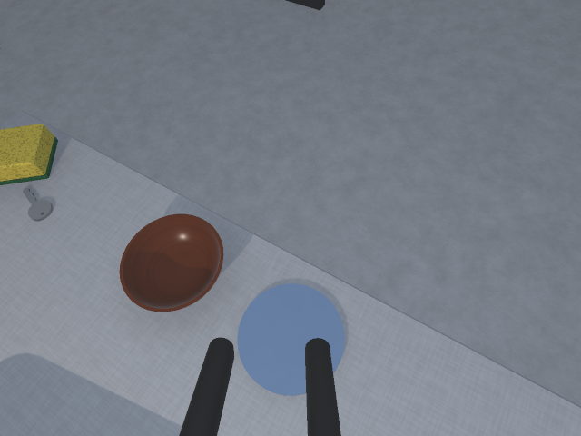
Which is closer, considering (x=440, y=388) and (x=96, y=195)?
(x=440, y=388)

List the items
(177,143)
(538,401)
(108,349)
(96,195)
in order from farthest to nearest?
(177,143)
(96,195)
(108,349)
(538,401)

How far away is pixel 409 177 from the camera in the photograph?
4.024 feet

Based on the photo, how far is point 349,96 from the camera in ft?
4.684

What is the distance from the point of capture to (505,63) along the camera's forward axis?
1468 mm

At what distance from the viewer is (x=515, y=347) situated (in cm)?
94.9

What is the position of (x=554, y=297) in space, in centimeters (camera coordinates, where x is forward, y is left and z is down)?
(100.5, -74.5, 22.5)

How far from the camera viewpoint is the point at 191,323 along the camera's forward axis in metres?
0.325

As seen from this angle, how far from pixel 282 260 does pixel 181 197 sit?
13.6 cm

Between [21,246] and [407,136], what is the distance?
4.018 ft

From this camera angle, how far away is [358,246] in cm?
111.5

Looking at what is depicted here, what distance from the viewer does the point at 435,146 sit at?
50.53 inches

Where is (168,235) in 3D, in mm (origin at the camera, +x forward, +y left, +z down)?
(354, 122, 18)

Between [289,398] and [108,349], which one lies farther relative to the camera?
[108,349]

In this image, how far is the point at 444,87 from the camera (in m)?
1.421

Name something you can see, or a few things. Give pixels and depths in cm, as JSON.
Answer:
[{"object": "sponge", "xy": [26, 153], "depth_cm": 39.5}, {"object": "key", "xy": [37, 207], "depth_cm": 39.2}, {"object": "coaster", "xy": [286, 335], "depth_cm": 31.1}, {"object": "bowl", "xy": [172, 262], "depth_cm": 35.0}]

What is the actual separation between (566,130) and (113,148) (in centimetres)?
168.0

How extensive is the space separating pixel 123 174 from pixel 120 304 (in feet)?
0.507
